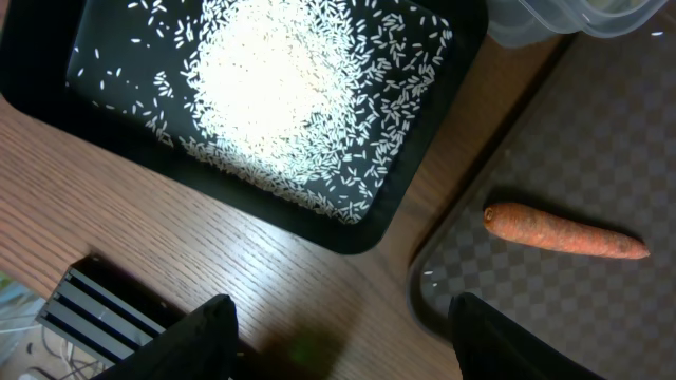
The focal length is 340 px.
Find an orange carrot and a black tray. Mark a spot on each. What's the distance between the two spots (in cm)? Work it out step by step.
Orange carrot: pixel (514, 222), depth ≈ 23.9 cm
Black tray: pixel (43, 22), depth ≈ 22.6 cm
Offset in the image plane ≈ 34.6 cm
Depth offset = 23.9 - 22.6 = 1.3 cm
Total distance = √(offset in the image plane² + depth offset²) = √(34.6² + 1.3²) = 34.6 cm
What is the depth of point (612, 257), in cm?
25.8
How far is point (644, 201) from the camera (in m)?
0.261
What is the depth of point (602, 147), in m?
0.254
